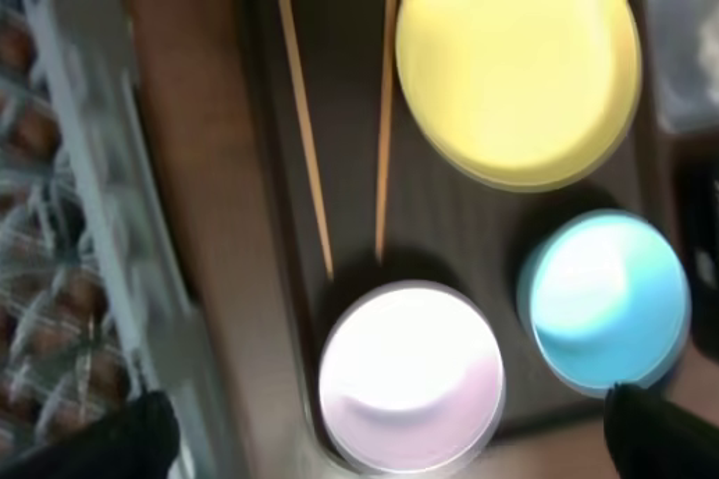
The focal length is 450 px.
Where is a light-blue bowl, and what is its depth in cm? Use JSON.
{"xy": [601, 284], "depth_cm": 34.9}
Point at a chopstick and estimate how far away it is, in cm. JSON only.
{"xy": [289, 49], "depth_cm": 30.9}
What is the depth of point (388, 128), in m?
0.323
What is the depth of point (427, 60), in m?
0.323
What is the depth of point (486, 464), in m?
0.351
